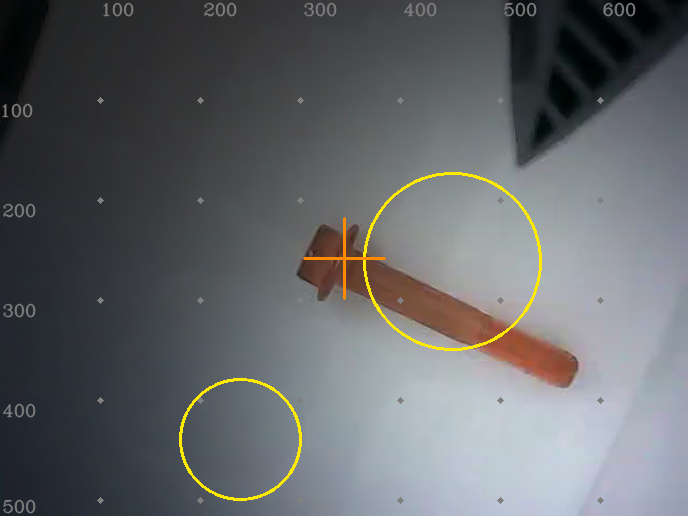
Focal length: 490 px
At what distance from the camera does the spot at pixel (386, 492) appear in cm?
~23.9 cm
